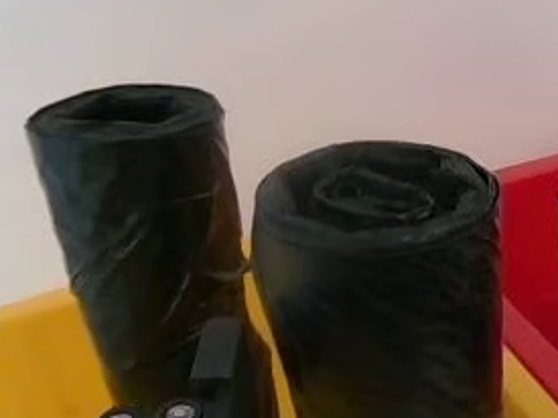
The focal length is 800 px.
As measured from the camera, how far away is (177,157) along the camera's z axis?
0.655 feet

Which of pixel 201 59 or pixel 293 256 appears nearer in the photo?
pixel 293 256

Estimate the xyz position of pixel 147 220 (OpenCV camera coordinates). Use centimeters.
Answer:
(-3.2, 0.3, 20.3)

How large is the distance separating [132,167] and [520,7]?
0.899 ft

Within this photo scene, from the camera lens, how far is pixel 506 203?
1.145 feet

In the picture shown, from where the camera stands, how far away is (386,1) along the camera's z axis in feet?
1.26

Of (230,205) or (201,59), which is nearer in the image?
(230,205)

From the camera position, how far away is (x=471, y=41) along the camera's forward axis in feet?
1.32

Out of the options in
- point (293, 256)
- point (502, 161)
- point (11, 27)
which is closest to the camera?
point (293, 256)

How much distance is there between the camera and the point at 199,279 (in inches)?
8.43

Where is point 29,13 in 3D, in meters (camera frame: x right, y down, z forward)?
(-0.101, -0.080, 0.354)

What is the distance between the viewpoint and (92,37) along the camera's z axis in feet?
1.19

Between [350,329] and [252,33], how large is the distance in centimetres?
26.1

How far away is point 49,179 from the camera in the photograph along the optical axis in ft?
0.68

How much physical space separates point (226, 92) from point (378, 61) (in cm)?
7.6

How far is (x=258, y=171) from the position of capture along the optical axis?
0.40m

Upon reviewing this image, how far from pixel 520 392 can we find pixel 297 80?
0.700ft

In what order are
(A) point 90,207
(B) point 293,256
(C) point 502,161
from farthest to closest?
(C) point 502,161
(A) point 90,207
(B) point 293,256

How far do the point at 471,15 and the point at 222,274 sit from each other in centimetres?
23.9

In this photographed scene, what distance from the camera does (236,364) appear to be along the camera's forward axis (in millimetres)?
163

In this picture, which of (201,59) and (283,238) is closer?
(283,238)

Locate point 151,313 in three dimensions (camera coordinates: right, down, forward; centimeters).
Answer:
(-3.3, 2.8, 21.4)

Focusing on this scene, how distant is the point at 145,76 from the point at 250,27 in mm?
52
